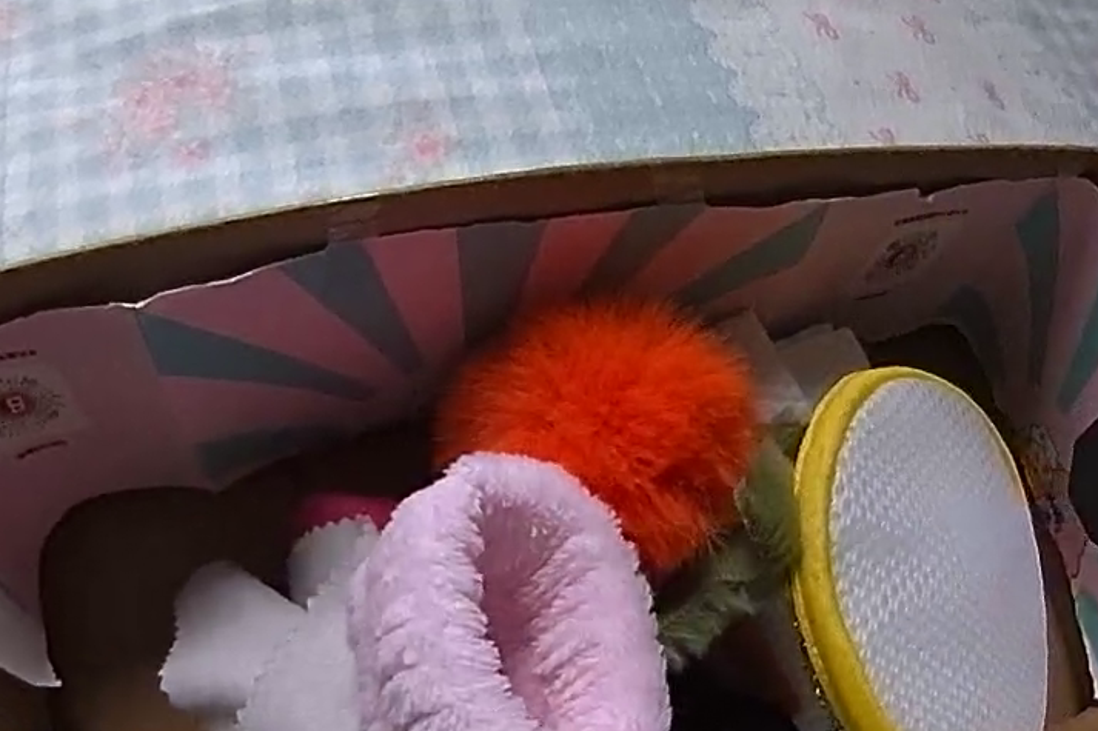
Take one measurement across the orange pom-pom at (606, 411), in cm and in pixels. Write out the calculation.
Real span ≈ 5.9 cm
Edge pixels: (485, 349), (741, 480)
Span in pixels = √((741 − 485)² + (480 − 349)²) = 288 px
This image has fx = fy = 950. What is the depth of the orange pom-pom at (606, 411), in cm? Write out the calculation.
Depth = focal length × real span / span in pixels = 950 × 5.9 / 288 = 19.5 cm
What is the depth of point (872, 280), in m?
0.236
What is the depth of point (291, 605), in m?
0.205
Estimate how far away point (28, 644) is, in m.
0.205
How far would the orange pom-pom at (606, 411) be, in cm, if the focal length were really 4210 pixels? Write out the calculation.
Depth = focal length × real span / span in pixels = 4210 × 5.9 / 288 = 86.2 cm
